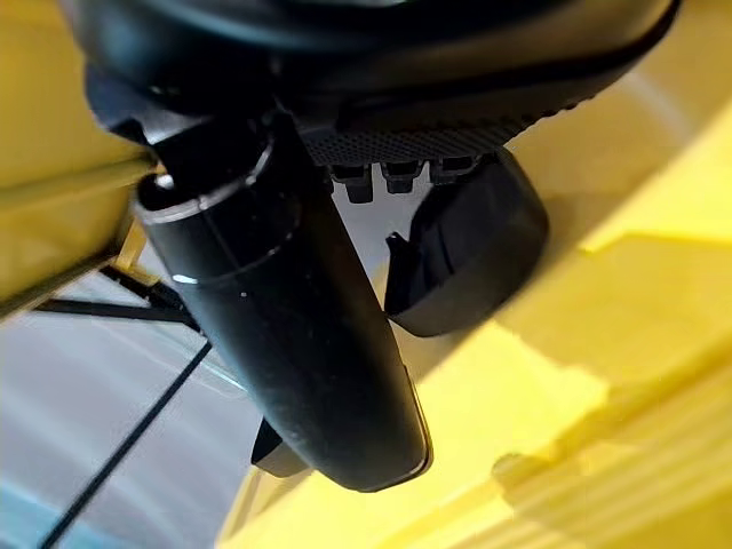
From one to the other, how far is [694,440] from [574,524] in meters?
0.06

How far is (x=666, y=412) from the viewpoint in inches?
5.41

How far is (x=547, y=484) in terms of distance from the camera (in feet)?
0.52

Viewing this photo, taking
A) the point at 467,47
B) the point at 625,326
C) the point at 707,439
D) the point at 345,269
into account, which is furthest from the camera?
the point at 625,326

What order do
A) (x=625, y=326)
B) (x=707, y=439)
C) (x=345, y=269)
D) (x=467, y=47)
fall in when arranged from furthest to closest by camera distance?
1. (x=625, y=326)
2. (x=707, y=439)
3. (x=345, y=269)
4. (x=467, y=47)

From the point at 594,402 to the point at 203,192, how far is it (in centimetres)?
18.5

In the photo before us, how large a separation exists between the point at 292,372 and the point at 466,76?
5.4 cm

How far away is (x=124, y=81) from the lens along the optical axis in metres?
0.04

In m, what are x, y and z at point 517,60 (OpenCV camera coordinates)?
(0.019, -0.028, 0.043)

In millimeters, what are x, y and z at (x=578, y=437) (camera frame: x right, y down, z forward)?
(98, 70, 159)

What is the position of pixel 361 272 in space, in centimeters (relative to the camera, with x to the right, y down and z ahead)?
(-0.1, -0.2, 6.7)

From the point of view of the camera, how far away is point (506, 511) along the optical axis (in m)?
0.17

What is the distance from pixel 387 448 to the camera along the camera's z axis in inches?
3.09

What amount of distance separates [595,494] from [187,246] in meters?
0.18

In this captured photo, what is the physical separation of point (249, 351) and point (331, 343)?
14mm

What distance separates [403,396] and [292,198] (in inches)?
1.98

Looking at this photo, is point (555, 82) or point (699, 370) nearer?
point (555, 82)

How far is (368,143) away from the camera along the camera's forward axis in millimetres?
61

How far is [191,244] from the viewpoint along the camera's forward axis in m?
0.05

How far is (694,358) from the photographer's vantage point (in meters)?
0.14

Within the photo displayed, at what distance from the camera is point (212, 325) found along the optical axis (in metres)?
0.06

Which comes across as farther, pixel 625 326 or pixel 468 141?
pixel 625 326

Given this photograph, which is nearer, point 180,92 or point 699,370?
point 180,92
